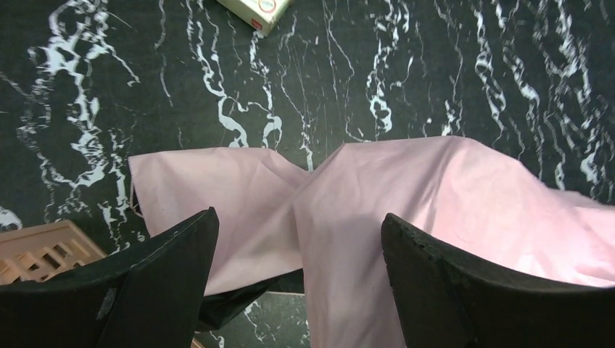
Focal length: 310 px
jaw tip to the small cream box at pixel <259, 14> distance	24.1 cm
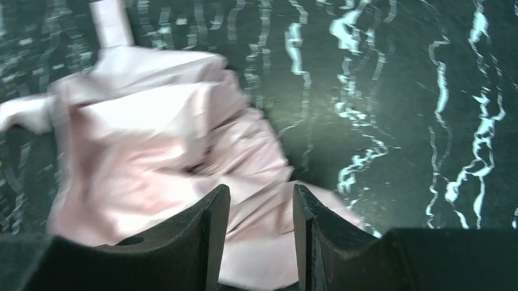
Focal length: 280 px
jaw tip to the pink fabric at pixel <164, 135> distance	7.3 cm
